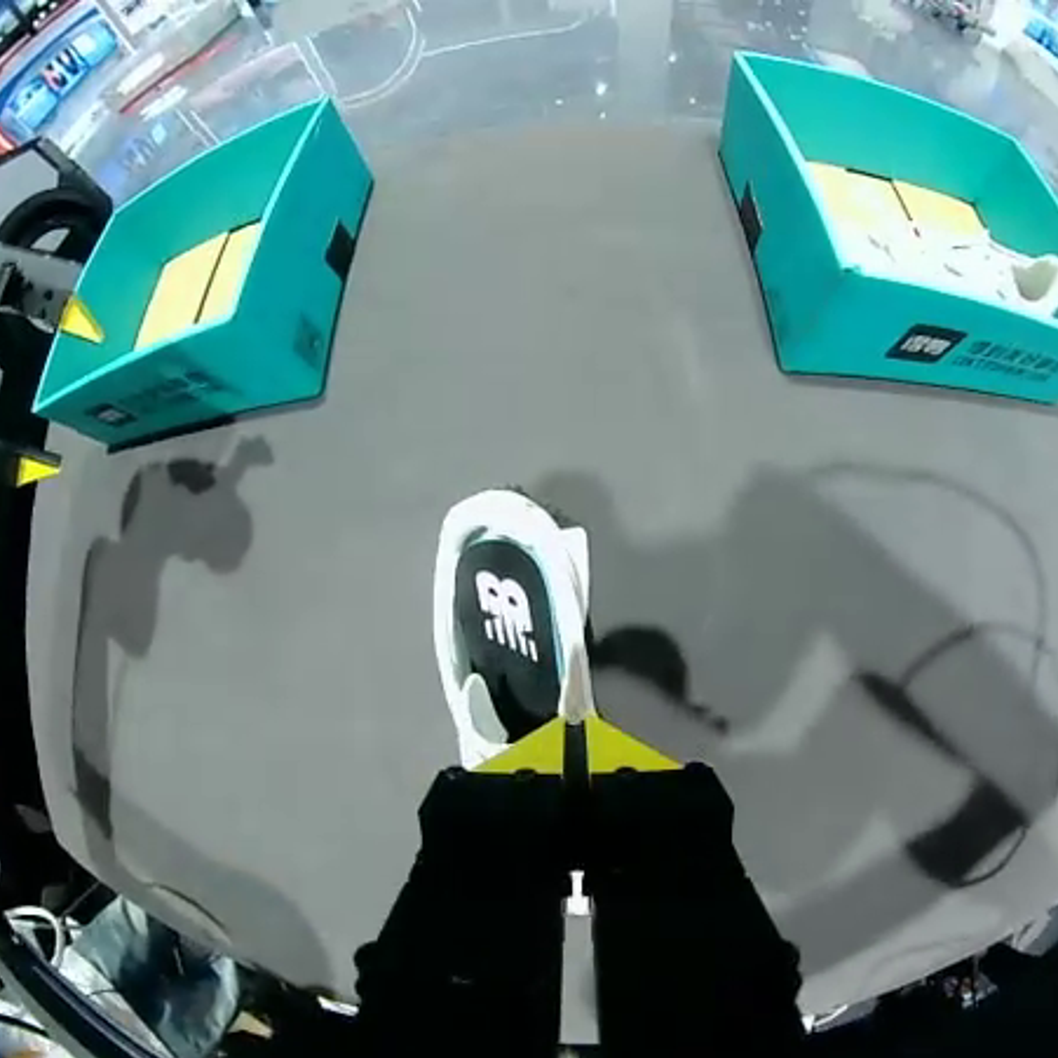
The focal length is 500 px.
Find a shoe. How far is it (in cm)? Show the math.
Location: (510, 564)
Edge pixels: (434, 631), (584, 626)
Size in pixels = √((584 - 434)² + (631 - 626)²) = 150 px
Physical size ≈ 8.6 cm
Distance = focal length · physical size / size in pixels = 500 · 8.6 / 150 = 28.7 cm
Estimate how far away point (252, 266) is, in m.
0.264
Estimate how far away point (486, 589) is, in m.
0.279
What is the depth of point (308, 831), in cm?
33.5
